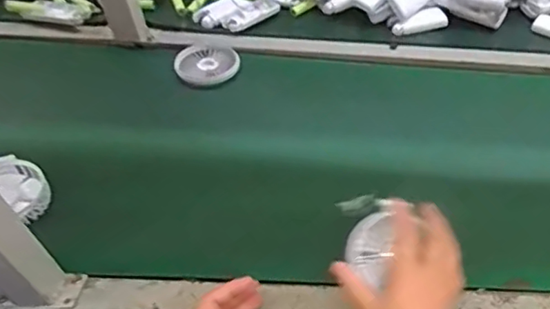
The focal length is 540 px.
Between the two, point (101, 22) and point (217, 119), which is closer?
point (217, 119)

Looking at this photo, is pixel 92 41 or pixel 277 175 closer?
pixel 277 175

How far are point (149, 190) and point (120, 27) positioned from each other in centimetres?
30.7

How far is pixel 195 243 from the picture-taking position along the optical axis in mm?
665

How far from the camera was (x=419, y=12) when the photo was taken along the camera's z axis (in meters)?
0.86

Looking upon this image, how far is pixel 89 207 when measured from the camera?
0.68 m

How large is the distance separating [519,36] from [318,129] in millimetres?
374

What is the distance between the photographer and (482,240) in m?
0.67

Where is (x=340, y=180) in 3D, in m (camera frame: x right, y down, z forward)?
(0.085, 0.033, 0.691)

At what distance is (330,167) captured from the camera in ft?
2.28

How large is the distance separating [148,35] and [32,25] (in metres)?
0.16

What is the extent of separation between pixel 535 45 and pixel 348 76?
0.31 metres

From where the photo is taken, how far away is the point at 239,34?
88.5 cm

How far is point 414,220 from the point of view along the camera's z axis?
1.682 ft

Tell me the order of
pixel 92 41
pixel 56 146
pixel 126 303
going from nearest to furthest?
pixel 126 303 < pixel 56 146 < pixel 92 41

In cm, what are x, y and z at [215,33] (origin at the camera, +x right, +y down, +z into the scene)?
(-7.9, -17.8, 88.4)

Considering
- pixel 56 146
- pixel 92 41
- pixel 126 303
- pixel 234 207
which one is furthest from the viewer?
pixel 92 41

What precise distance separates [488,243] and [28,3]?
2.449 feet

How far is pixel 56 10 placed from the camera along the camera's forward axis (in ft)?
3.04

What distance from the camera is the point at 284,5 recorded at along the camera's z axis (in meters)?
0.92

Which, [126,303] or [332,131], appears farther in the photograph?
[332,131]

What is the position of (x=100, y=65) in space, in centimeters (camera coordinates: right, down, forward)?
(-23.4, -12.0, 86.6)

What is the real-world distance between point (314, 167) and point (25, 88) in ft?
1.31
